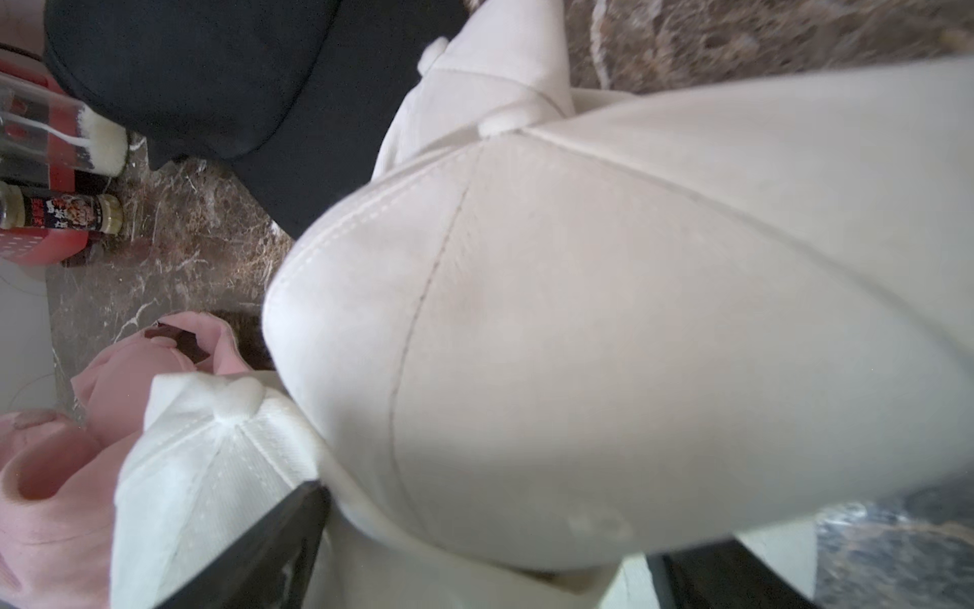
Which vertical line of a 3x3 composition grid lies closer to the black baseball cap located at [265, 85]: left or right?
Left
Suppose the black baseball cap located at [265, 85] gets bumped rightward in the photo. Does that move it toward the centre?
Yes
